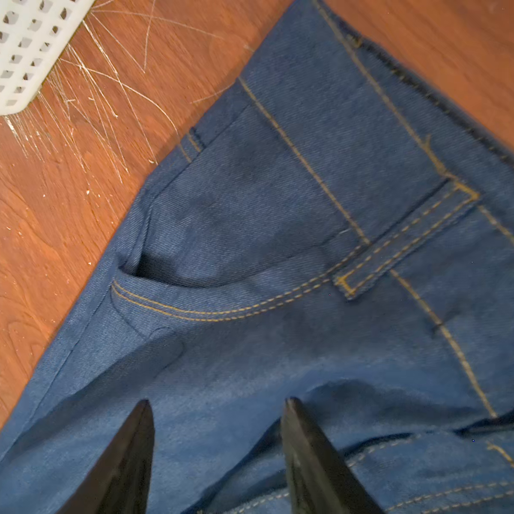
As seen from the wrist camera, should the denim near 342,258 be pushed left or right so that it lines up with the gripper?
left
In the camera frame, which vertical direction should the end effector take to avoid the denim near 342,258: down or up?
down
